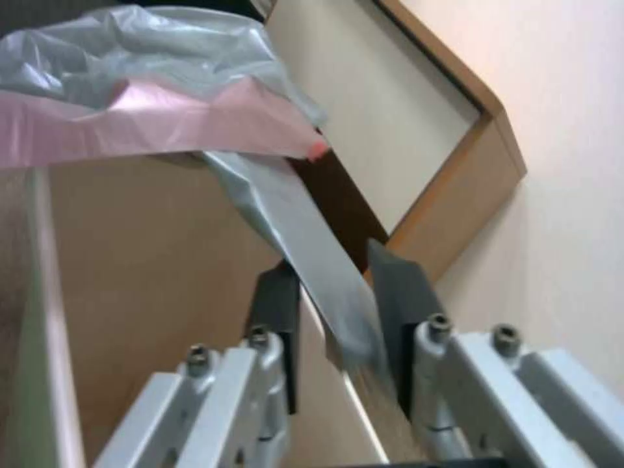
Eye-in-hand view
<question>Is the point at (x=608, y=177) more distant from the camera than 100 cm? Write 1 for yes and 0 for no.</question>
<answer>0</answer>
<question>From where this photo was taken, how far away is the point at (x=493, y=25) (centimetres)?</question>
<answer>Roughly 63.3 cm.</answer>
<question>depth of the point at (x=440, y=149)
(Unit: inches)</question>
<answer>Around 14.5 in.</answer>
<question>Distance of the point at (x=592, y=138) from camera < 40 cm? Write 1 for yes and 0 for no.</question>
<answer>0</answer>
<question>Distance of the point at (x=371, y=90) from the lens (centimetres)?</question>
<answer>Depth: 42.4 cm.</answer>
